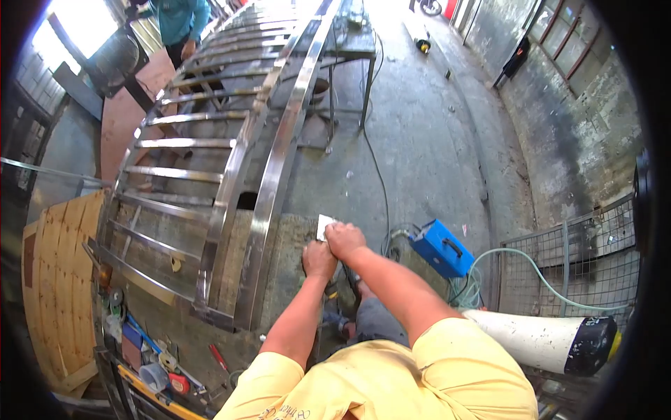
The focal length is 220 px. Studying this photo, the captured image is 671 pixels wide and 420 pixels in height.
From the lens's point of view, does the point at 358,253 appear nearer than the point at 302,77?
Yes

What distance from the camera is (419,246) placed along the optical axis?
4.081 ft

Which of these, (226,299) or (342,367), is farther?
(226,299)

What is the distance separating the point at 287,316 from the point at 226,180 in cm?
41.4

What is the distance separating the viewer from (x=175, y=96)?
158.8 cm

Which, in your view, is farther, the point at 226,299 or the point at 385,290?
the point at 226,299

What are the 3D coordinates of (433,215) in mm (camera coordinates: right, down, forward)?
(757, 97, 1337)

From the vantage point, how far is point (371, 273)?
1.316 ft

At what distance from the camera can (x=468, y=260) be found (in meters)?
1.024

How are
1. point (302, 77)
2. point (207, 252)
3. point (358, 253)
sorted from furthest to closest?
point (302, 77) → point (207, 252) → point (358, 253)

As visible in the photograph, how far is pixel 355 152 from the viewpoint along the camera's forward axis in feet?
4.934

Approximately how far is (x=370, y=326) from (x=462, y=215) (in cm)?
120.2

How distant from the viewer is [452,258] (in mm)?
1043

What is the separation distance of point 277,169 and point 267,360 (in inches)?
18.21

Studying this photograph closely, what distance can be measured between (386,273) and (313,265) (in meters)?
0.210

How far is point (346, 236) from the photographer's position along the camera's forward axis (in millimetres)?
520

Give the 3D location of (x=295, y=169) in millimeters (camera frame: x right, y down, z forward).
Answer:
(-186, -216, 1443)

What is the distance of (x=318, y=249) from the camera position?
0.536 meters

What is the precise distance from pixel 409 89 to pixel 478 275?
5.508ft

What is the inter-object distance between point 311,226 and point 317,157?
37.60 inches

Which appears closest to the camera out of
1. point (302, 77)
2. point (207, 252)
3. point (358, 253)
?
point (358, 253)

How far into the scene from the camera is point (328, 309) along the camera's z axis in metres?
1.150

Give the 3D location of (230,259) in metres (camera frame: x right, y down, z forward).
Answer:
(-0.275, 0.172, 0.585)
